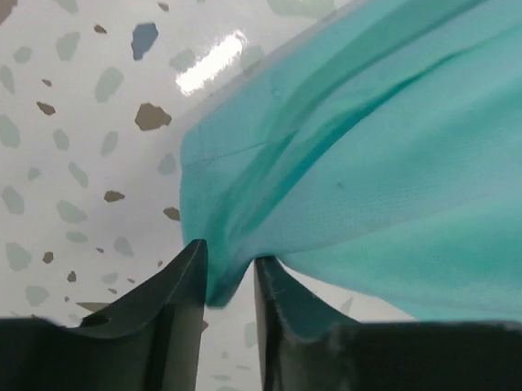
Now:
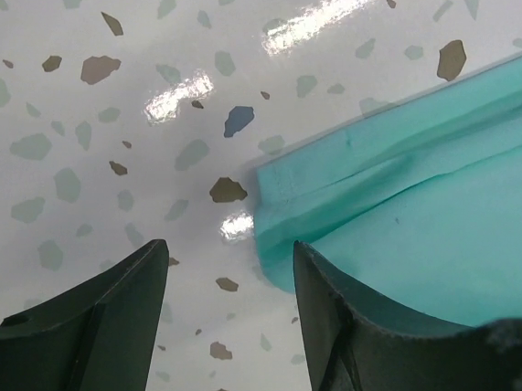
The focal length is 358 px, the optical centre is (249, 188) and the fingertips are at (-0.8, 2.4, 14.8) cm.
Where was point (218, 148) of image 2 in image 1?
[131, 73]
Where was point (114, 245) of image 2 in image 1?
[63, 184]
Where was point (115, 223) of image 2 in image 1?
[58, 163]
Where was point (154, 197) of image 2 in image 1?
[85, 133]
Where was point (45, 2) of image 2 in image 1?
out of view
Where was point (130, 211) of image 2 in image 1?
[68, 150]
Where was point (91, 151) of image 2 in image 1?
[18, 94]
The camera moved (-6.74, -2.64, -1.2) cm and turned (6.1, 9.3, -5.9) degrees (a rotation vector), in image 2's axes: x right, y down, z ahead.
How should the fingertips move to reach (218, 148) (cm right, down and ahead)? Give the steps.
Match in image 1: (131, 73)
Lens distortion: small
Without the rotation = (131, 73) rotated by (-6.1, -9.3, 5.9) degrees = (79, 93)
Disparity in x = 79 - 218 = -139 px
Pixels from centre = 79 - 249 = -170 px
Depth = (focal length * move right - pixels from centre * move ahead) / disparity = (358 * (-6.74) - (-170) * (-1.2)) / (-139) = (-2412.92 - 204) / (-139) = -2616.92 / (-139) = 18.8 cm
Right of the camera = (x - centre x) * depth / focal length = (218 - 249) * 18.8 / 358 = -1.6 cm
Down from the camera = (y - centre y) * depth / focal length = (148 - 188) * 18.8 / 358 = -2.1 cm
From the fingertips = (right, down, depth) - fingertips = (-1.6, -2.1, 18.8) - (-0.8, 2.4, 14.8) = (-0.8, -4.5, 4.0) cm
Between the fingers? no
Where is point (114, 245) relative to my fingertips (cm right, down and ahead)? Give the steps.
Match in image 1: (63, 184)
Lens distortion: small
Without the rotation = (63, 184) rotated by (-6.1, -9.3, 5.9) degrees = (-19, 199)
Disparity in x = -19 - 114 = -133 px
Pixels from centre = -19 - 249 = -268 px
Depth = (focal length * move right - pixels from centre * move ahead) / disparity = (358 * (-6.74) - (-268) * (-1.2)) / (-133) = (-2412.92 - 321.6) / (-133) = -2734.52 / (-133) = 20.6 cm
Right of the camera = (x - centre x) * depth / focal length = (114 - 249) * 20.6 / 358 = -7.8 cm
Down from the camera = (y - centre y) * depth / focal length = (245 - 188) * 20.6 / 358 = 3.3 cm
From the fingertips = (right, down, depth) - fingertips = (-7.8, 3.3, 20.6) - (-0.8, 2.4, 14.8) = (-7.0, 0.9, 5.8) cm
Between the fingers? no
